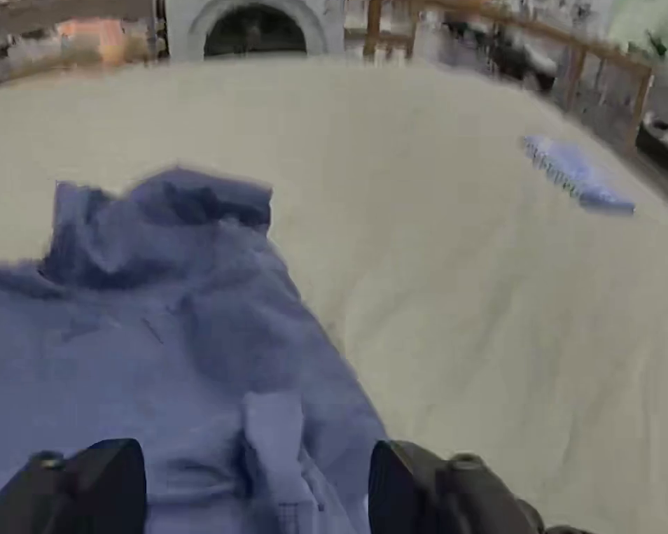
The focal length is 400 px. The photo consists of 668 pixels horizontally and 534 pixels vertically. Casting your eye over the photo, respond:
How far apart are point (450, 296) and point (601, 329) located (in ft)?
0.475

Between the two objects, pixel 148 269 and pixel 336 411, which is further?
pixel 148 269

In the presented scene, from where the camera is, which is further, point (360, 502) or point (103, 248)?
point (103, 248)

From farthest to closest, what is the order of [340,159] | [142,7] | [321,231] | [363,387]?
[142,7] > [340,159] > [321,231] > [363,387]

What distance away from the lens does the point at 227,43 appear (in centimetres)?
117.3

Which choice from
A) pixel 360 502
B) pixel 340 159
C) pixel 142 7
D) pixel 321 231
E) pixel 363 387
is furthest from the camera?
pixel 142 7

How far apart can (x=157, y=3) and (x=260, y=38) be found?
452 mm

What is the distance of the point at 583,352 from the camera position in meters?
0.273

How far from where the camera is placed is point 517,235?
0.372m

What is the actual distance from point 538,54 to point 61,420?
4615mm

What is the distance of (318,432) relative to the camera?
0.601ft

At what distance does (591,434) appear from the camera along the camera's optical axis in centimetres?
22.1

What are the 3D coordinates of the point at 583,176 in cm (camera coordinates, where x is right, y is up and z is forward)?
(36.5, 12.6, 50.2)

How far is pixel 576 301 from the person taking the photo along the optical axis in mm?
315

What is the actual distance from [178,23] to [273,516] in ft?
4.492

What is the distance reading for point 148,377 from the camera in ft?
0.685

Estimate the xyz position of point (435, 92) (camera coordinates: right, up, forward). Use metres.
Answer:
(0.200, 0.321, 0.694)

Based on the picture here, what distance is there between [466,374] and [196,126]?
41.7 centimetres

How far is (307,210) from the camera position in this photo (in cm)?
35.1

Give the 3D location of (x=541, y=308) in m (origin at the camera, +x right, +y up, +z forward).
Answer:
(0.171, -0.033, 0.301)

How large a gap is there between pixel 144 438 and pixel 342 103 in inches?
20.72

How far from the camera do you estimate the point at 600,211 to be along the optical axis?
455 millimetres

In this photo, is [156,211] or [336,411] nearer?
[336,411]
